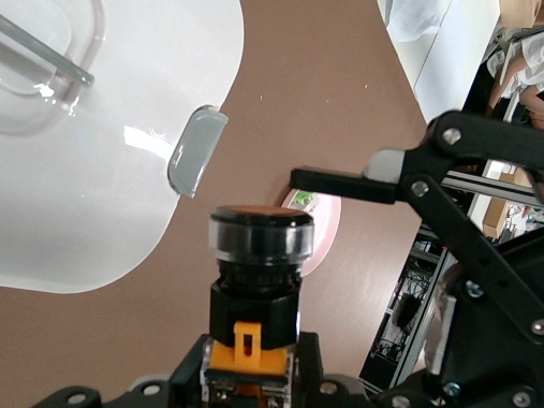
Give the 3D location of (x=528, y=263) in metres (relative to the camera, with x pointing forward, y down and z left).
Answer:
(0.201, 0.030, -0.127)

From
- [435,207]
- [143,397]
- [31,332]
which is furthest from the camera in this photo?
[31,332]

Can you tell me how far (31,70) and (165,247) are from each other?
12.34 inches

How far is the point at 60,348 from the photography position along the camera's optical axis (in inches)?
16.60

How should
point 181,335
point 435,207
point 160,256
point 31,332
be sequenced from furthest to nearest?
point 181,335 → point 160,256 → point 31,332 → point 435,207

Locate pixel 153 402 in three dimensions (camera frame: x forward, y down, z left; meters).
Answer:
(0.111, 0.053, 0.032)

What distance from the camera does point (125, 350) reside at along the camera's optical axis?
488mm

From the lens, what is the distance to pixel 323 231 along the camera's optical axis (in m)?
0.745

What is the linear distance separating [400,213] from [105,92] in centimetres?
95.4

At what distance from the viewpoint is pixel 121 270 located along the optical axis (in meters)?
0.270

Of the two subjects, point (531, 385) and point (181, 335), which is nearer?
point (531, 385)

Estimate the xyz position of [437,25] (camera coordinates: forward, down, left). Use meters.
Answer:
(0.942, -0.407, -0.377)

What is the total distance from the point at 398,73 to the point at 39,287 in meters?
0.803

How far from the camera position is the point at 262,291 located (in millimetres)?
130

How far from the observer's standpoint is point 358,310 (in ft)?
3.395

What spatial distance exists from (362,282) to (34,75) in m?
0.900

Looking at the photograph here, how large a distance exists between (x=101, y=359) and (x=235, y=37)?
1.231ft

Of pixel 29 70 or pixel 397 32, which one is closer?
pixel 29 70

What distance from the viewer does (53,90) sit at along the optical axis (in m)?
0.212

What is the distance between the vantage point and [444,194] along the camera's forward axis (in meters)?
0.188

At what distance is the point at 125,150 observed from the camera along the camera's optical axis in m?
0.251

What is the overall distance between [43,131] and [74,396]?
14.9 centimetres

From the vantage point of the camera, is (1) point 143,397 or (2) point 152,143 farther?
(2) point 152,143
